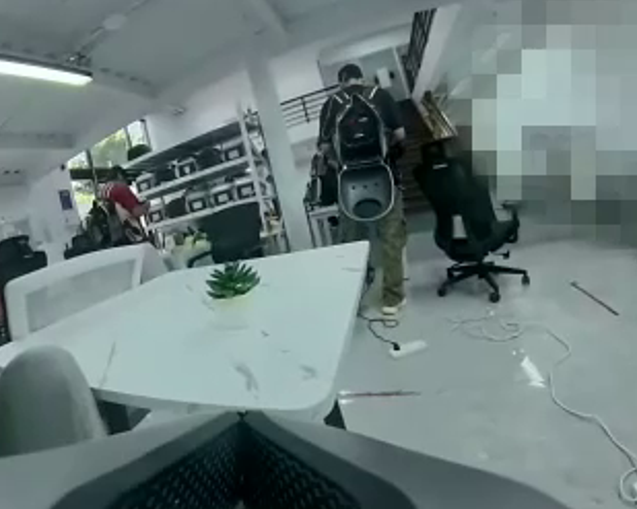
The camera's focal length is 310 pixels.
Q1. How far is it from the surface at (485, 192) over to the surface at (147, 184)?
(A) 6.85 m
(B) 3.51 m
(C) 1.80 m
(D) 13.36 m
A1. B

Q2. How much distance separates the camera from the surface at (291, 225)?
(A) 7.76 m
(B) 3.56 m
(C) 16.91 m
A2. B

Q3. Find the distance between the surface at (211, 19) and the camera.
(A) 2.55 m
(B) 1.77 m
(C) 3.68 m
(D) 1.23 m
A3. A

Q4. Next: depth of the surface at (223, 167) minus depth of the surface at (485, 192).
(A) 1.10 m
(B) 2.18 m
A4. A

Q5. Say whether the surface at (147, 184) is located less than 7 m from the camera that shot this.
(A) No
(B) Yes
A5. B

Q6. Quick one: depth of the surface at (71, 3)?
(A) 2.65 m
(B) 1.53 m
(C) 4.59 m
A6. B

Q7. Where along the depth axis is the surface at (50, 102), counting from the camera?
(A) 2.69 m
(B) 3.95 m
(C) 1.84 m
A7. A

